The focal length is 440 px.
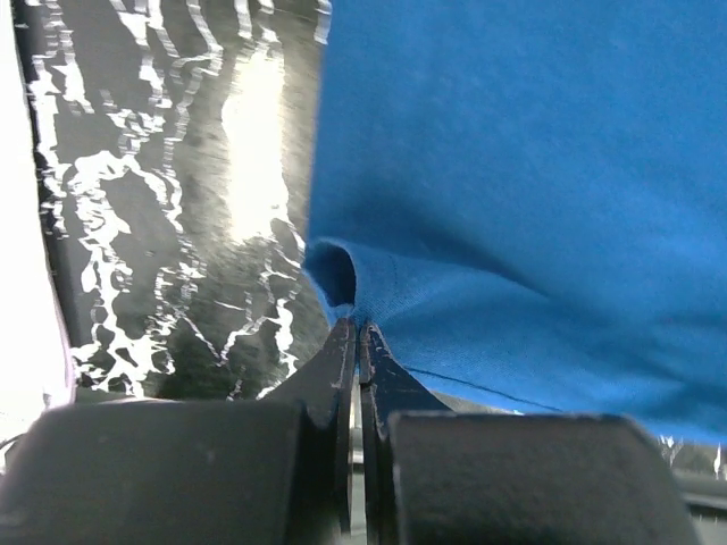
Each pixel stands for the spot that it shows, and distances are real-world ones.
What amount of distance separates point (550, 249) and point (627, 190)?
0.154 ft

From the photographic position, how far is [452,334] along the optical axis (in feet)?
0.793

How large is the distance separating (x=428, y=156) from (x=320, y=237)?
0.069m

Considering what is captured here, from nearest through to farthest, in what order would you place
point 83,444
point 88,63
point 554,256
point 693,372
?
point 83,444 < point 88,63 < point 554,256 < point 693,372

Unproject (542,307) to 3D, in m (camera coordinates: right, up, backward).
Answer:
(0.100, -0.017, -0.249)

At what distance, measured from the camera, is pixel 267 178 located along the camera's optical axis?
22.5 centimetres

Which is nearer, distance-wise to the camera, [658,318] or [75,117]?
[75,117]

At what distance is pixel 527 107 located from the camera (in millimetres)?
207

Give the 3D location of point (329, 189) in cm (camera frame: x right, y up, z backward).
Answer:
(-1.8, 4.5, -22.7)

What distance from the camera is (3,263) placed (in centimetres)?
24.1

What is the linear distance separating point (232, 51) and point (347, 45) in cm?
5.2

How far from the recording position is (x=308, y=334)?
0.267 meters

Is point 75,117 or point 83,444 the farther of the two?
point 75,117

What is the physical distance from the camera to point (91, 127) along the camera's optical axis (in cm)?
21.4

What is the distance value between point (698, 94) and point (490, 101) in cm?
9.5

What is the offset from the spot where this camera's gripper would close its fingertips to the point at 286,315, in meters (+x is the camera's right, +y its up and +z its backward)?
(-0.044, -0.003, -0.112)

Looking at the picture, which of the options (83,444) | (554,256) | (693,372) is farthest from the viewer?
(693,372)

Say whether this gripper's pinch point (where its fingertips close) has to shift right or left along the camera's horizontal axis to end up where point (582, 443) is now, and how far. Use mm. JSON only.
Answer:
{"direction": "right", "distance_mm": 18}

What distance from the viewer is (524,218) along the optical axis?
23.0cm

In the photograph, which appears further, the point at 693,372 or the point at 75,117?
the point at 693,372

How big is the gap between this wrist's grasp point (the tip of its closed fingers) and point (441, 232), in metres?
0.102

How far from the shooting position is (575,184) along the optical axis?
22.2cm

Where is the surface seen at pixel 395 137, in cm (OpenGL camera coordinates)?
(1.5, 6.7, -21.5)

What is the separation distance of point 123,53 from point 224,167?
0.065 m

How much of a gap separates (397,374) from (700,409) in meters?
0.258

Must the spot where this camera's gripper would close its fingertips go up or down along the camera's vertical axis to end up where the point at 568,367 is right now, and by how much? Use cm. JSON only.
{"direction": "down", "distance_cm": 3.3}

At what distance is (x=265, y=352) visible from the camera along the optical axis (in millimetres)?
273
